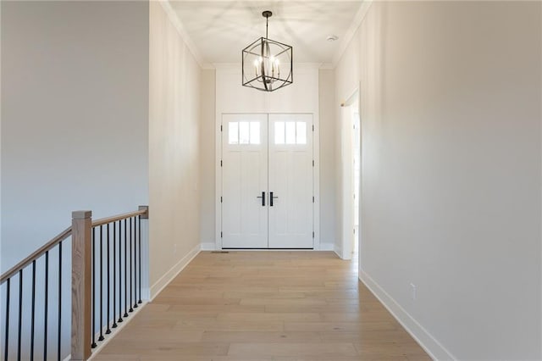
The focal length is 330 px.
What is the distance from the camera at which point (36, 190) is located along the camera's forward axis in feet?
11.0

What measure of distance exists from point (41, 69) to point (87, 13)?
0.73 metres

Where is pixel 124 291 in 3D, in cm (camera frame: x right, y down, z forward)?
(-145, 109, 331)

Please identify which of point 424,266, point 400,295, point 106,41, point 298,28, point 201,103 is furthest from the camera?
point 201,103

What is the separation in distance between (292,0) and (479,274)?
319 cm

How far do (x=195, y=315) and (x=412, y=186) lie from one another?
209 centimetres

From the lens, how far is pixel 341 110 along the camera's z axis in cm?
509

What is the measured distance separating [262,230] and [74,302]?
369 centimetres

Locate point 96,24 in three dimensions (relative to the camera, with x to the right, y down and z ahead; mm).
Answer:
(-1733, -1548, 3316)

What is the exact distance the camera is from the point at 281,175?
18.8 feet

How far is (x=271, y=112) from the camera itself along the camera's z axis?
570cm

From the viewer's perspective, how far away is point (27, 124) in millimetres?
3369

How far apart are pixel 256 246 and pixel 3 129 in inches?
149

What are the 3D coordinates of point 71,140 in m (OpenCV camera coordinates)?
(-1.99, -0.40, 3.33)

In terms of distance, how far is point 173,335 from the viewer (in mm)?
2535

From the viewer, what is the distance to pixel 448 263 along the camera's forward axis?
2.04m

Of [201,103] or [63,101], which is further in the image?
[201,103]

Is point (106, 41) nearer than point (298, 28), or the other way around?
point (106, 41)

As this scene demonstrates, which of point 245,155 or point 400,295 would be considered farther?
point 245,155

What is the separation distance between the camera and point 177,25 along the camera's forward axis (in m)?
4.10

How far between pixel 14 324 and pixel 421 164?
4181 mm

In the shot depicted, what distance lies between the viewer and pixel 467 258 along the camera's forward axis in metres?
1.84

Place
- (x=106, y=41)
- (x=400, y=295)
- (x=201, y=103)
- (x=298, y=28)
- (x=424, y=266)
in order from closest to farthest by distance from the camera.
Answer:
(x=424, y=266)
(x=400, y=295)
(x=106, y=41)
(x=298, y=28)
(x=201, y=103)
